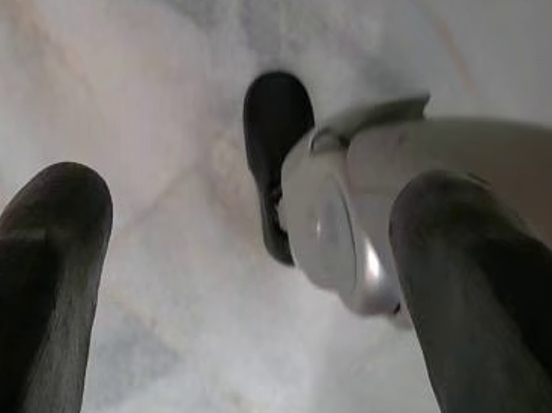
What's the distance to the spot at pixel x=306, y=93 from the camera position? About 61.2 cm.
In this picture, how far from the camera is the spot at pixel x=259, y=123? The spot at pixel x=259, y=123 sits about 59.8 cm away.
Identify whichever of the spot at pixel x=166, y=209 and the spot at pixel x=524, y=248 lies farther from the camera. The spot at pixel x=166, y=209, I'd say.
